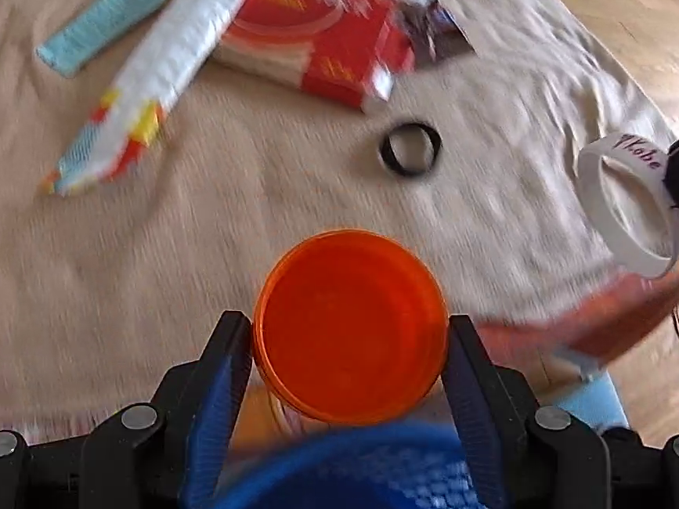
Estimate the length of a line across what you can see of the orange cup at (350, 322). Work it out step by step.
True size ≈ 4.7 cm
Edge pixels: (350, 229), (350, 425)
Size in pixels = 425 - 229 = 196 px
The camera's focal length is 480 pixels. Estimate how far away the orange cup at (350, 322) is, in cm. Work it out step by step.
Depth = focal length × true size / size in pixels = 480 × 4.7 / 196 = 11.5 cm
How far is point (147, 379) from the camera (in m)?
0.180
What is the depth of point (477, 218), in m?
0.260
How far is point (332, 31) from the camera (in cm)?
27.5
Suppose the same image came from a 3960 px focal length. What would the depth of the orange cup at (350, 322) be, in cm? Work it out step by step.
Depth = focal length × true size / size in pixels = 3960 × 4.7 / 196 = 95.0 cm
